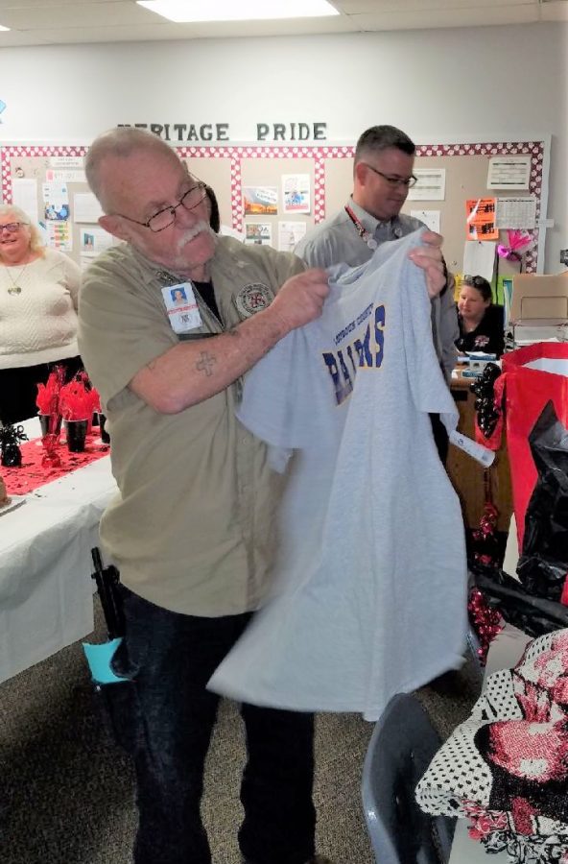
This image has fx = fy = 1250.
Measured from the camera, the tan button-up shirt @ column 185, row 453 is 2.2 m away.
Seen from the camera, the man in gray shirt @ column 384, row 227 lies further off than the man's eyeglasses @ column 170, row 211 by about 1.5 m.
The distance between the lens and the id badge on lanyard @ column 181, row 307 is 2.2 m.
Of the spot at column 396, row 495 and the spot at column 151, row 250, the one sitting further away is the spot at column 151, row 250.
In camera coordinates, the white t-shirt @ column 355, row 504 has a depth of 1.9 m.
